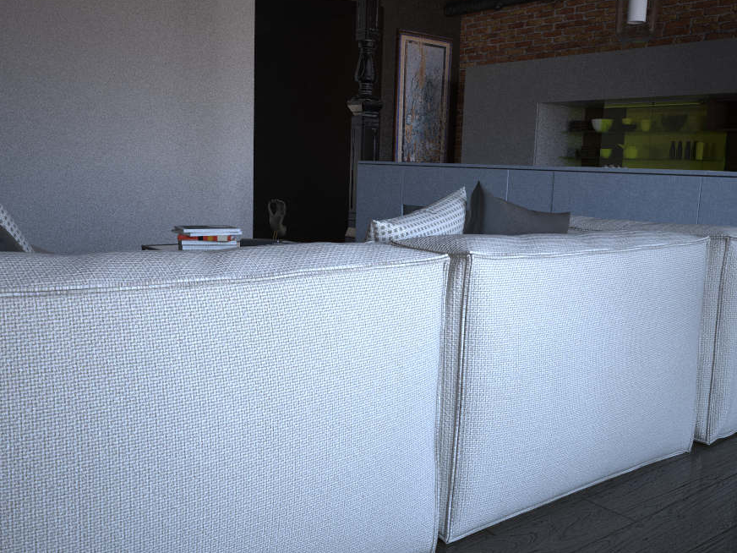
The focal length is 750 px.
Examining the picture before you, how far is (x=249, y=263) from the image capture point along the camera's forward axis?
51.1 inches

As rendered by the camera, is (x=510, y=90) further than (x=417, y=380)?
Yes

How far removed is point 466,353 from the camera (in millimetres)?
1585

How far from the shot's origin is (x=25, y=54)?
5727mm

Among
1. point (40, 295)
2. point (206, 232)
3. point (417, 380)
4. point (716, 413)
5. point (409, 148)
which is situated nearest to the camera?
point (40, 295)

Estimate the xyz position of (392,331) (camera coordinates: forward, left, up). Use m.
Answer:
(1.42, -0.05, -0.11)

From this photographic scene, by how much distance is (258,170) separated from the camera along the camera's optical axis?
9952mm

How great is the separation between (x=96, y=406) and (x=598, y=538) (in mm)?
1175

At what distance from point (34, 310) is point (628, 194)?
119 inches

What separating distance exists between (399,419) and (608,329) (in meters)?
0.68

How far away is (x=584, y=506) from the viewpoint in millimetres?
1849

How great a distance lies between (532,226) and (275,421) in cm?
112

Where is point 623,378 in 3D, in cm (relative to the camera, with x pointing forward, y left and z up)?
(188, -64, -26)

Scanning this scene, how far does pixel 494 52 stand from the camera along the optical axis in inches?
317

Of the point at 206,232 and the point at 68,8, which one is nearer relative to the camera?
the point at 206,232

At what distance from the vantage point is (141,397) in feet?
3.65

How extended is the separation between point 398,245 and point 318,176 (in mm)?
7265

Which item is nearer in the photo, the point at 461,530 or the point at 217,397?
the point at 217,397

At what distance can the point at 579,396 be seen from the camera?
177 cm

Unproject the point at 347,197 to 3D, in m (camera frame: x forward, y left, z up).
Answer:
(8.43, 0.23, 0.89)

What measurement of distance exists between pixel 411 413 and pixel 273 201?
98.4 inches

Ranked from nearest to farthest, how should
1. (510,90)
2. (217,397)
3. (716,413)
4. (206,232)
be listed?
1. (217,397)
2. (716,413)
3. (206,232)
4. (510,90)

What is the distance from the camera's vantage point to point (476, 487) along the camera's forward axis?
1638 mm
